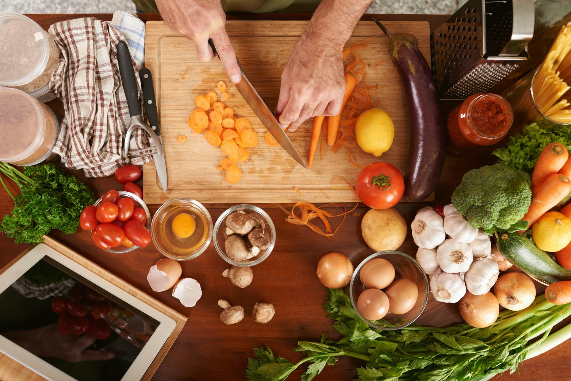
What's the actual width across the green broccoli floret? Tell me briefly.
Answer: 11.0cm or so.
